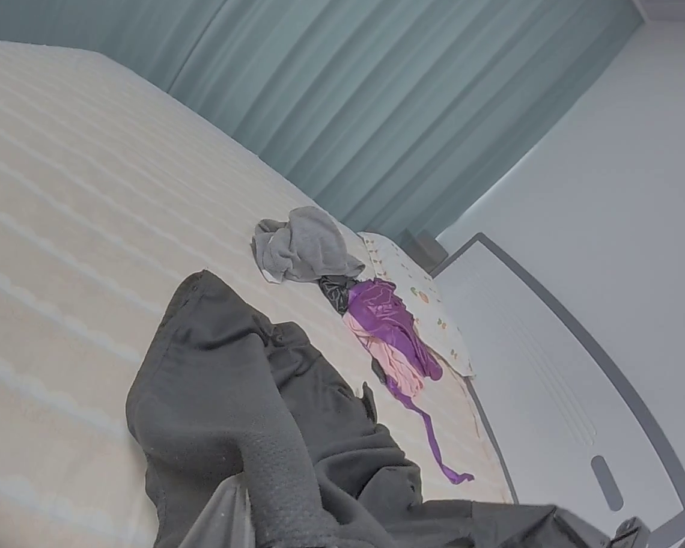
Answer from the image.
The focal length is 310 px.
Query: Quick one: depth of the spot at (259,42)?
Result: 1.35m
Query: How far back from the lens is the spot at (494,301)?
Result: 1.27m
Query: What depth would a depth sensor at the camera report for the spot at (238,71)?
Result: 1.39m
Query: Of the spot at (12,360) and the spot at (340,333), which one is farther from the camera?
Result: The spot at (340,333)
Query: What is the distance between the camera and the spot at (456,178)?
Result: 1.83m
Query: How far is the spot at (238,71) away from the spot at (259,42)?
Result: 0.18m
